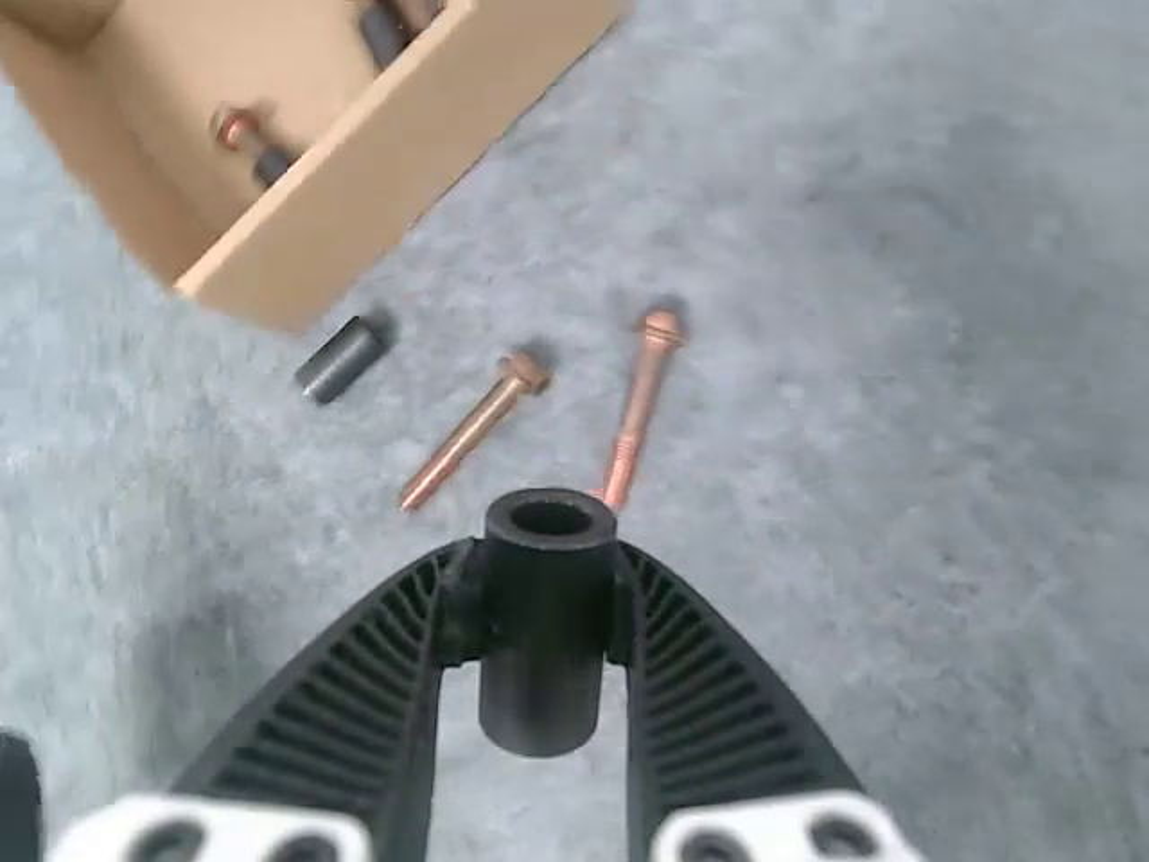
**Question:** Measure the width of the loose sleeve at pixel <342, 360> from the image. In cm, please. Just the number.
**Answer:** 1.7

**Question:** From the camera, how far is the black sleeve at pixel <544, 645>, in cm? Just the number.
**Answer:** 11.9

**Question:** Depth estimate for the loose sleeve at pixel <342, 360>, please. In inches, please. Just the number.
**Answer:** 12.2

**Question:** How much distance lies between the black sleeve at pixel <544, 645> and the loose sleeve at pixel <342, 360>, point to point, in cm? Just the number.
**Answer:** 22.0

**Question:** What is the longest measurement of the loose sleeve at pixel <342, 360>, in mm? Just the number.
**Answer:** 39

